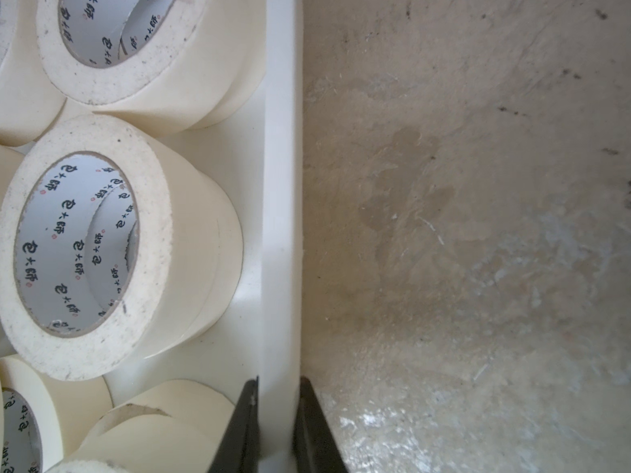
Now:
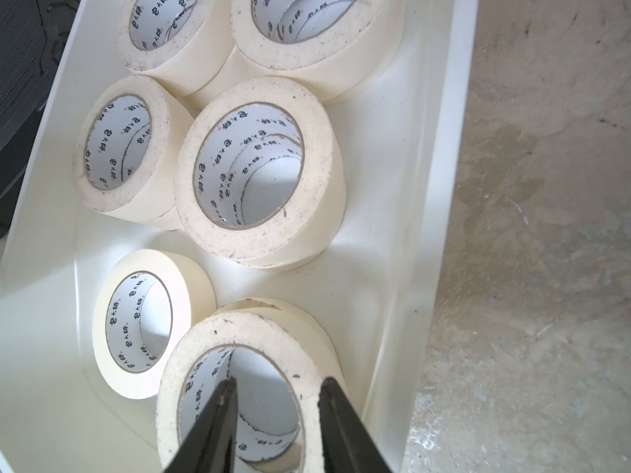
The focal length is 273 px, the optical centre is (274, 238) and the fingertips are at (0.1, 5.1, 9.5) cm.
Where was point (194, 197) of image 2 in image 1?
[17, 295]
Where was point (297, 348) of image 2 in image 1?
out of view
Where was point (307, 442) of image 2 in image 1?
out of view
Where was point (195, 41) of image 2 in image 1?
[3, 75]
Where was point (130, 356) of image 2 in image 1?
out of view
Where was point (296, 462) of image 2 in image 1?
out of view
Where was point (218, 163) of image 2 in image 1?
[62, 232]
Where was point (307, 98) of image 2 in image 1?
[134, 140]
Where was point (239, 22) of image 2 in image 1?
[47, 44]
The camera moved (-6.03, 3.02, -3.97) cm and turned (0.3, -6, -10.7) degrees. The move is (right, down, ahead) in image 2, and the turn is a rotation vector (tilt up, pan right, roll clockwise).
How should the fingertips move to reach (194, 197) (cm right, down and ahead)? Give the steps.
Match in image 1: (17, 295)
Lens distortion: small
Corrected for the turn = (17, 295) rotated by (-0.3, 6, 10.7) degrees = (61, 249)
Disparity in x = 61 − 194 = -133 px
Pixels from centre = 61 − 274 = -213 px
Depth = (focal length × move right − pixels from centre × move ahead) ÷ disparity = (273 × (-6.03) − (-213) × (-3.97)) ÷ (-133) = (-1646.19 − 845.61) ÷ (-133) = -2491.8 ÷ (-133) = 18.7 cm
Right of the camera ≈ -5.5 cm
Down from the camera ≈ -2.6 cm
From the fingertips = (right, down, depth) − fingertips = (-5.5, -2.6, 18.7) − (0.1, 5.1, 9.5) = (-5.6, -7.7, 9.2) cm
Between the fingers? no
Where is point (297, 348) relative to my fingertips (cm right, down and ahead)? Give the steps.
Match in image 1: out of view, so can't triangulate
Depth by eye ≈ 14.2 cm
Right of the camera ≈ 1.2 cm
Down from the camera ≈ 5.3 cm
From the fingertips = (right, down, depth) − fingertips = (1.2, 5.3, 14.2) − (0.1, 5.1, 9.5) = (1.1, 0.2, 4.7) cm
Between the fingers? no
